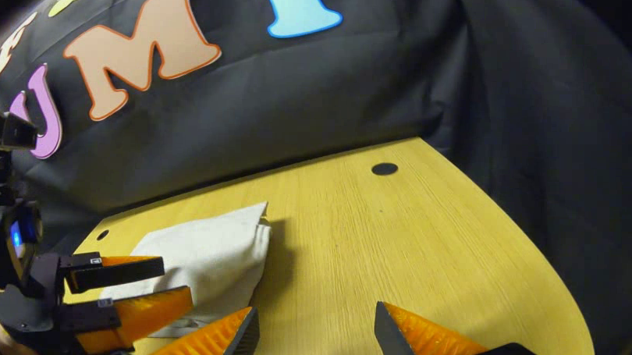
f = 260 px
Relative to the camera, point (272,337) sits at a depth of 22.8 centimeters.
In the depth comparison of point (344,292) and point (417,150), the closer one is point (344,292).
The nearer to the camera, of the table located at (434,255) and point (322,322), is point (322,322).
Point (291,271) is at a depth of 32.5 centimeters.
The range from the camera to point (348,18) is 46.8 centimeters.
